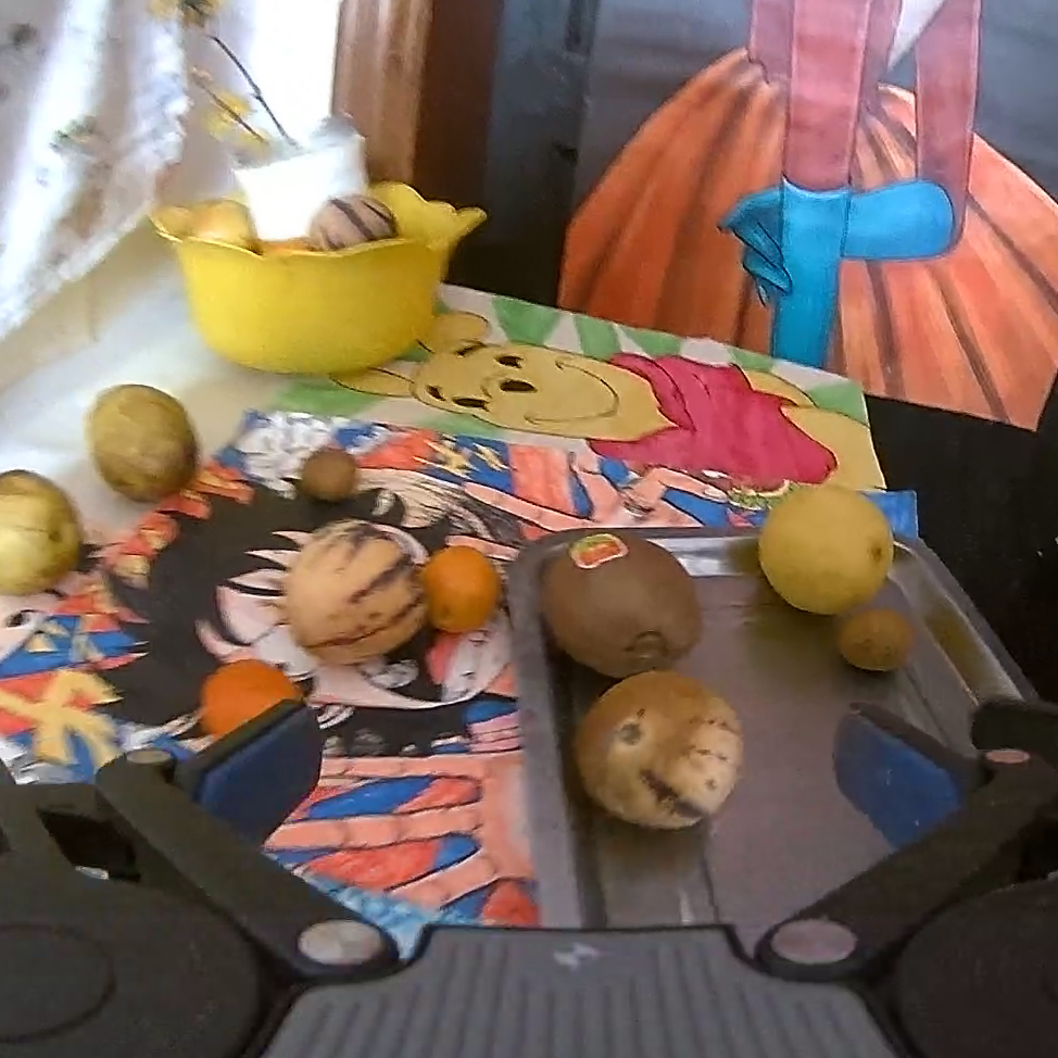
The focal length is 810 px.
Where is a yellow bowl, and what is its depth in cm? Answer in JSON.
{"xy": [296, 310], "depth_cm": 43.8}
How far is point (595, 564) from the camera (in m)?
0.286
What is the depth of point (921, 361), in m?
0.839
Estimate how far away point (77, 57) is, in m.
0.327
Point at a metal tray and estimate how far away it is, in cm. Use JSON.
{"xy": [784, 840], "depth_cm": 23.8}
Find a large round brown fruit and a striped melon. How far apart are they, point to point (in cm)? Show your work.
Large round brown fruit: at (621, 609), depth: about 27.8 cm
Striped melon: at (355, 600), depth: about 26.5 cm
Offset in the image plane: about 9.0 cm
Depth offset = 27.8 - 26.5 = 1.3 cm
Straight-line distance = sqrt(offset in the image plane^2 + depth offset^2) = sqrt(9.0^2 + 1.3^2) = 9.1 cm
